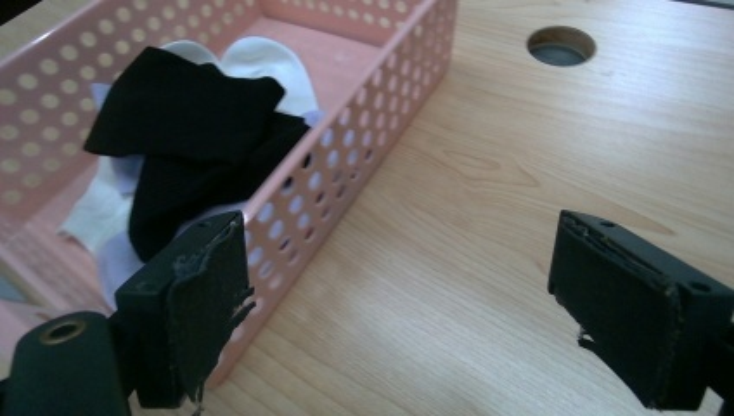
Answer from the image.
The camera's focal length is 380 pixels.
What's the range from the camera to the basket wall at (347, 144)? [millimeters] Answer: 195
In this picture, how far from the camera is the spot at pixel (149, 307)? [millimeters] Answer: 62
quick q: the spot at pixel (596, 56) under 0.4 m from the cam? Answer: Yep.
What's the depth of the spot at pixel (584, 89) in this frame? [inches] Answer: 10
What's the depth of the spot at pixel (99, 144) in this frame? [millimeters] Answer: 236
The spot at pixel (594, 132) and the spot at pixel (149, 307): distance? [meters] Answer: 0.27
